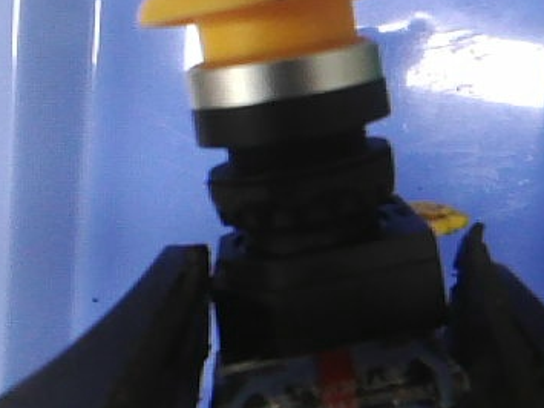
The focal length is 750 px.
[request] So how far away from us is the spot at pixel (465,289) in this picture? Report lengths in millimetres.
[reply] 118 millimeters.
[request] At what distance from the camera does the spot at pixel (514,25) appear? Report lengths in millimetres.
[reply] 233 millimeters.
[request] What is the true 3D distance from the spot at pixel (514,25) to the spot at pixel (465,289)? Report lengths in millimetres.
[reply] 144 millimeters.
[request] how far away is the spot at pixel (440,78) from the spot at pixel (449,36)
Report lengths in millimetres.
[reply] 14 millimeters.
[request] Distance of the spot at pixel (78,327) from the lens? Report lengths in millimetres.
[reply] 270 millimeters.
